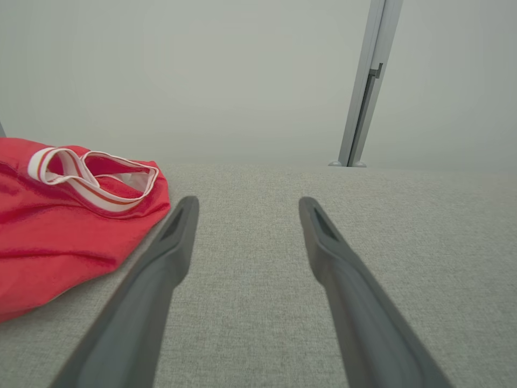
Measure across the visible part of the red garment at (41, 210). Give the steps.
Physical span ≈ 12.9 cm
Opposite edges: (41, 144), (41, 304)
Span in pixels = 304 - 144 = 160 px
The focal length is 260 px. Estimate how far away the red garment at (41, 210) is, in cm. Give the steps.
Distance from the camera = focal length · physical span / span in pixels = 260 · 12.9 / 160 = 21.0 cm
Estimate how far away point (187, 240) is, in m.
0.086
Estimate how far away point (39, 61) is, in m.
0.650
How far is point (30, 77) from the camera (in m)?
0.674
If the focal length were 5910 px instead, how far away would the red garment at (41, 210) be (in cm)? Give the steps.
Distance from the camera = focal length · physical span / span in pixels = 5910 · 12.9 / 160 = 476.5 cm
